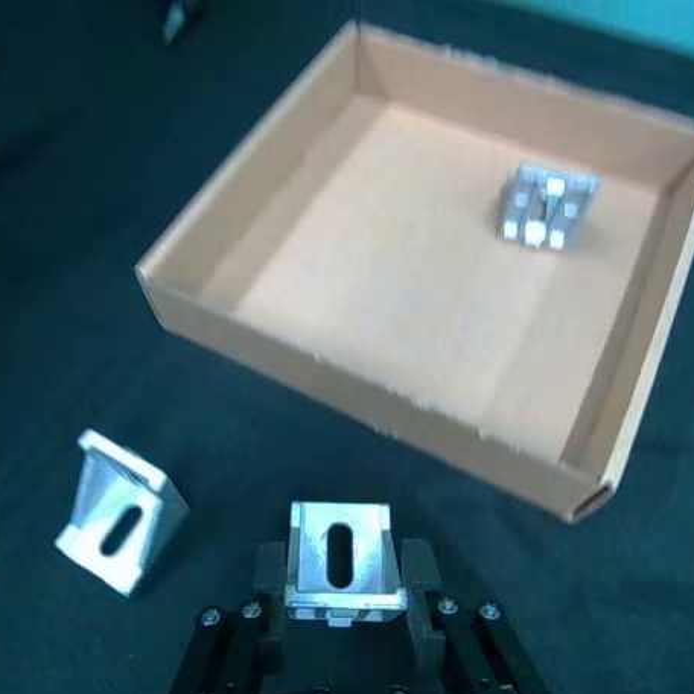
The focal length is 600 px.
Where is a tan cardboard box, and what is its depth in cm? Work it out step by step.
Location: (314, 362)
Edge pixels: (211, 179), (668, 332)
Span in the image = √((668 − 211)² + (332 − 179)²) = 482 px
Physical span ≈ 20.3 cm
Distance = focal length × physical span / span in the image = 600 × 20.3 / 482 = 25.3 cm
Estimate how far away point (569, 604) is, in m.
0.218
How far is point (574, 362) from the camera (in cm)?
26.7
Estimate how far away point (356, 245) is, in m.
0.304
